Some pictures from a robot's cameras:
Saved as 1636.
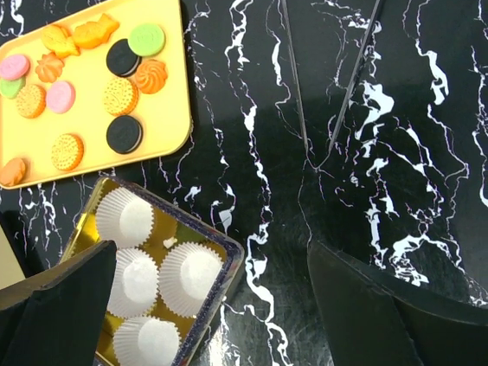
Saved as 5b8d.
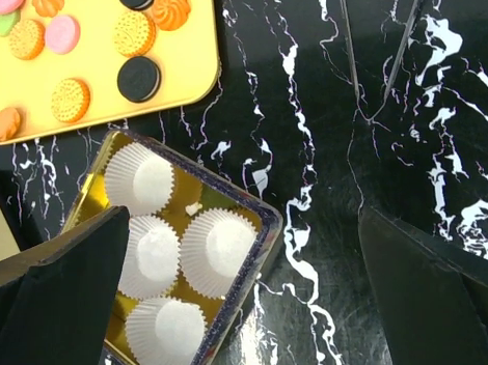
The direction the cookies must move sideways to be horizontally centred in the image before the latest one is right.
